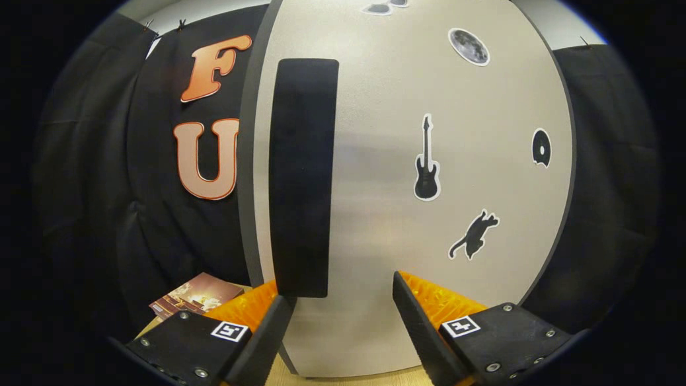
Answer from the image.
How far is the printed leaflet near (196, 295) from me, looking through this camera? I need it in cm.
roughly 40.6 centimetres

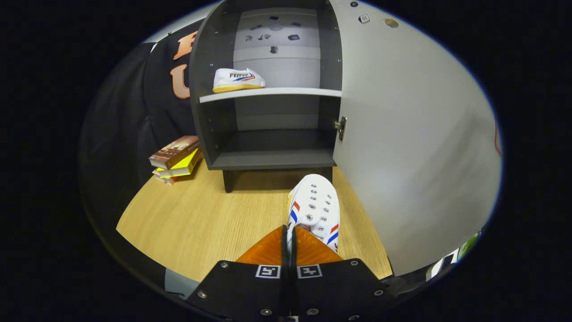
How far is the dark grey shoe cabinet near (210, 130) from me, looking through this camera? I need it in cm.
roughly 33.7 centimetres

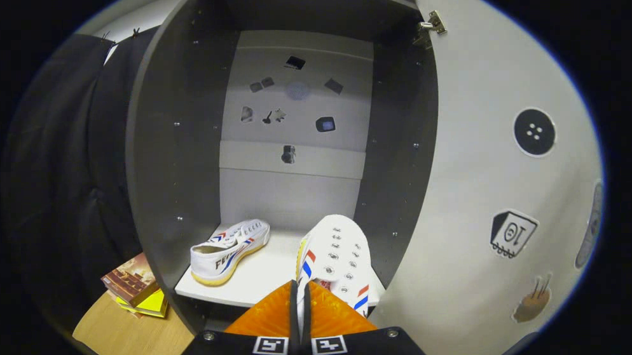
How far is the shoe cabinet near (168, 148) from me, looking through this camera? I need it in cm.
roughly 23.1 centimetres

